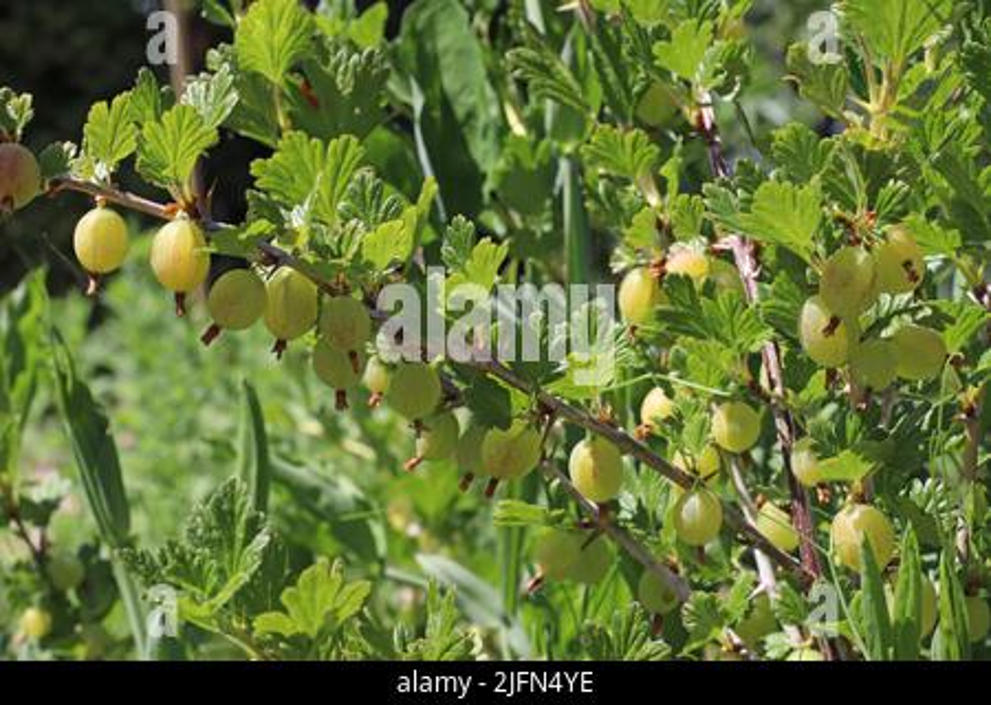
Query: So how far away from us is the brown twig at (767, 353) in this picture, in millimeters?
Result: 699 millimeters
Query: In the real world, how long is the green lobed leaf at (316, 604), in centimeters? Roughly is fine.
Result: 3 centimeters
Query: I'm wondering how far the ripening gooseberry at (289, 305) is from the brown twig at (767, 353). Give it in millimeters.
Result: 156 millimeters
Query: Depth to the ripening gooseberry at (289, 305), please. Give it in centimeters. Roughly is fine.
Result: 63 centimeters
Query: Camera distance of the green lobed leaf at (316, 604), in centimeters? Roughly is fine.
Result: 64 centimeters
